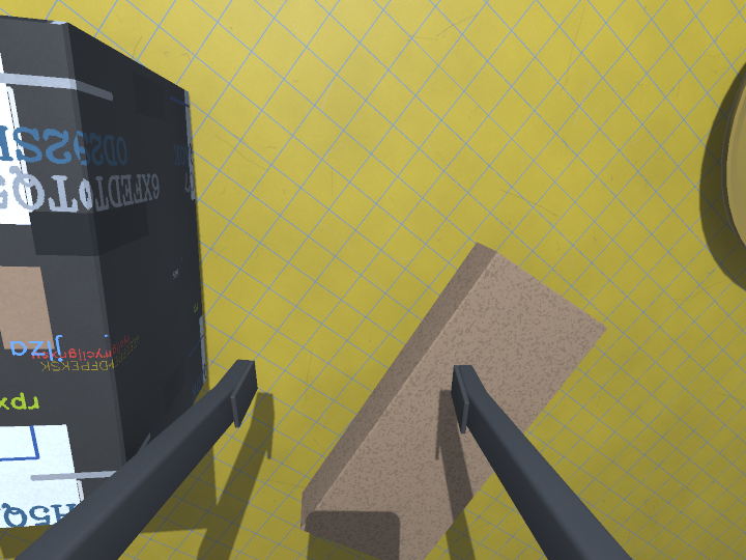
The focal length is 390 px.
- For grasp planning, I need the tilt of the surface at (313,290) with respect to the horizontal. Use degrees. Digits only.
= 0
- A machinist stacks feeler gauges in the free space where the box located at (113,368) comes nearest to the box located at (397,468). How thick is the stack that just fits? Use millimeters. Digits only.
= 80
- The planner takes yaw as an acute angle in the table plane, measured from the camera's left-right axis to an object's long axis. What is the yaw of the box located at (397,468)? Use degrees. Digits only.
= 57
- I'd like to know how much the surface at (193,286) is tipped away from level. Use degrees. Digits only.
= 90
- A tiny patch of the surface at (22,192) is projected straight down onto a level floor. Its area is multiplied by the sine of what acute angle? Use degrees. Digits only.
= 90
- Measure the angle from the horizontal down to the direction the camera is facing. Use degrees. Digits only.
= 72
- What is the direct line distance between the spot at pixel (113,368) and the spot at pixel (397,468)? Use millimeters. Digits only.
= 147
